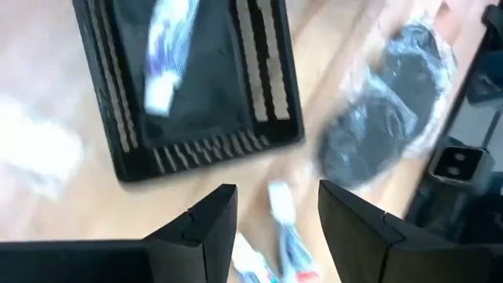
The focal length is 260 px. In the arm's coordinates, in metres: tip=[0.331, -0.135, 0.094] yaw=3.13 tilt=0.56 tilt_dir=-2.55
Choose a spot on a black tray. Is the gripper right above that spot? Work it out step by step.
Black tray: at (181, 157)
Going straight down, the gripper lands at: (225, 169)
Gap right in the image ≈ -0.025 m
Gap up in the image ≈ 0.008 m
Image right, in the arm's axes = (cos(yaw), sin(yaw)) = (cos(3.13), sin(3.13)) = (-1.000, 0.012)
Image up, in the arm's axes = (-sin(yaw), cos(yaw)) = (-0.012, -1.000)
Move = gap right × image right + gap up × image up = -0.025 × (-1.000, 0.012) + 0.008 × (-0.012, -1.000) = (0.025, -0.008) m
New position = tip + move = (0.331, -0.135) + (0.025, -0.008) = (0.356, -0.143) m
Length of the move = √(0.025² + (-0.008)²) = 0.026 m
Lined up (within 0.02 m)? 0.026 ≥ 0.02, so no
